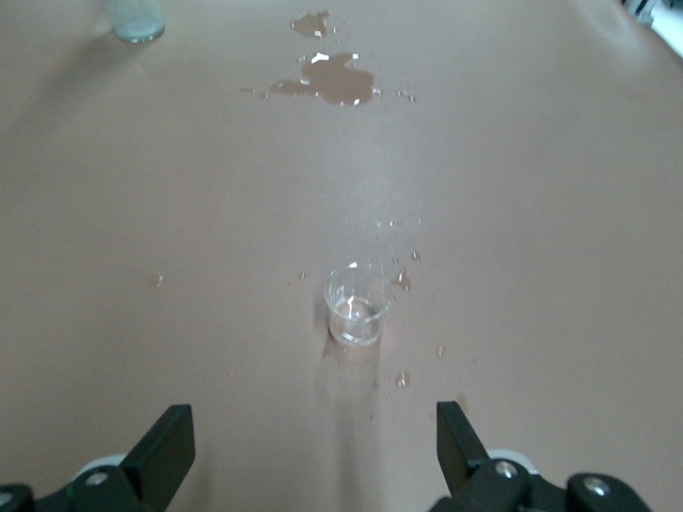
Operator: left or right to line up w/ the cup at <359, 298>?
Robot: For the cup at <359, 298>, it's right.
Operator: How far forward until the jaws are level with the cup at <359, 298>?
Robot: Approximately 8.1 inches.
